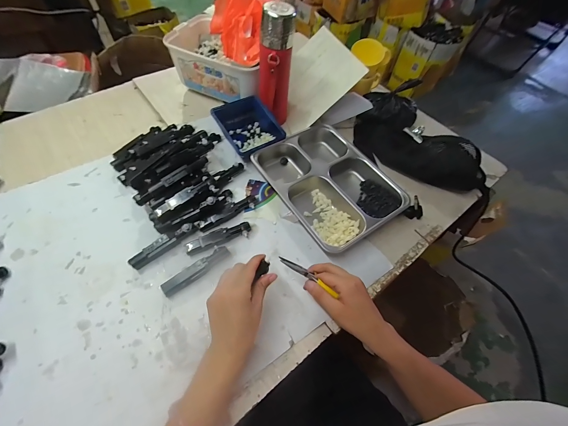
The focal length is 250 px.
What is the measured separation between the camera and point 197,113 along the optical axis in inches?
24.69

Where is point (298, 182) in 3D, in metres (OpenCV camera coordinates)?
(0.029, -0.059, 0.492)

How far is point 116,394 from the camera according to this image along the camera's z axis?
13.60 inches

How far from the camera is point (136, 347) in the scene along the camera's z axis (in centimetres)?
37.3

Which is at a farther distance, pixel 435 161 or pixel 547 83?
pixel 547 83

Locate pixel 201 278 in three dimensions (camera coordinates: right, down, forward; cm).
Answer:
(-13.8, 10.9, 41.9)

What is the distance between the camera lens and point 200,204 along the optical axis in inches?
18.07

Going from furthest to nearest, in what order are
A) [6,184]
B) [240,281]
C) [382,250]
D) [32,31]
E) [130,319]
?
[32,31] → [6,184] → [382,250] → [130,319] → [240,281]

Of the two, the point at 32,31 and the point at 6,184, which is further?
the point at 32,31

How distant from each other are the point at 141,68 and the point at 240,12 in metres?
0.47

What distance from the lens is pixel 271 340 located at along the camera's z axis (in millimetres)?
387

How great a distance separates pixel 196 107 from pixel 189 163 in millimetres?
242

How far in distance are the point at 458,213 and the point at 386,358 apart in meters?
0.34

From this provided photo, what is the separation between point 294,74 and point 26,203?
2.148ft

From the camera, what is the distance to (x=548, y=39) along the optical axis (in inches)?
57.45

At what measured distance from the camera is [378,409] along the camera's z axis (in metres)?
0.41

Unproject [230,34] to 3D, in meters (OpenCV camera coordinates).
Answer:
(-0.129, -0.431, 0.606)

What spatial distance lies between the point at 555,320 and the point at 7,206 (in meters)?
1.98

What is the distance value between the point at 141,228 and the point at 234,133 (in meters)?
0.29

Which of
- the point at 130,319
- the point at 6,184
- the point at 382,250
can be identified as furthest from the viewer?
the point at 6,184

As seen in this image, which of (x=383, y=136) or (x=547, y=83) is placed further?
(x=547, y=83)

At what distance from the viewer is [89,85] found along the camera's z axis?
0.69 m

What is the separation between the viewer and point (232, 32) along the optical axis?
0.60 metres
